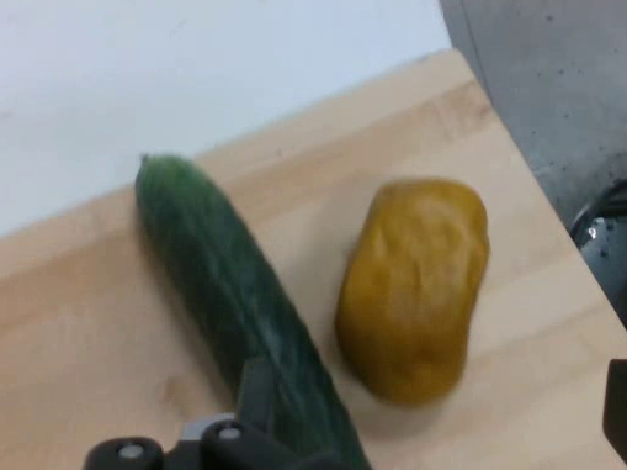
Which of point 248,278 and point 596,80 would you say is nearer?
point 248,278

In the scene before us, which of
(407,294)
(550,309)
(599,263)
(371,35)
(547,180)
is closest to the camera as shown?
(407,294)

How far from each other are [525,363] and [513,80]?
30.50 inches

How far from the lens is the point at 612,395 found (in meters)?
0.168

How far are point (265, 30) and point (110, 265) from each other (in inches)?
5.91

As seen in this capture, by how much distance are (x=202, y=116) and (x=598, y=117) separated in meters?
0.769

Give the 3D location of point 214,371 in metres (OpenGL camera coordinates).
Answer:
(-0.043, -0.060, -0.326)

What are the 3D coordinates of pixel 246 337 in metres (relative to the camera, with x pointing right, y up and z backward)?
(-0.026, -0.039, -0.286)

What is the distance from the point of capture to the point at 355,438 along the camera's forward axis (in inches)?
11.32

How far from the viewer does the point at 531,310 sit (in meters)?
0.333

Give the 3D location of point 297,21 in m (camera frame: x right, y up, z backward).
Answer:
(-0.008, 0.113, -0.398)

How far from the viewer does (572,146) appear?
99.2 centimetres

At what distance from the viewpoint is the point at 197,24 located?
0.399 meters

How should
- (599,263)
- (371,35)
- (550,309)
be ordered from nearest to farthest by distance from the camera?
(550,309), (371,35), (599,263)

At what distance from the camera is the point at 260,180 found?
0.355m

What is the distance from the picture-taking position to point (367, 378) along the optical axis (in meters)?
0.300

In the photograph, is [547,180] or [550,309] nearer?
[550,309]

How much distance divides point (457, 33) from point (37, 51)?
0.771 meters

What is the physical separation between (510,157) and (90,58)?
0.220 m

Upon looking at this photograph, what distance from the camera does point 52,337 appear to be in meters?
0.333

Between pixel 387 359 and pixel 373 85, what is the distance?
14.7 centimetres

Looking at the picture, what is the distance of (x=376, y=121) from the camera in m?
0.363

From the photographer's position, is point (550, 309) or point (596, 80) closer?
point (550, 309)
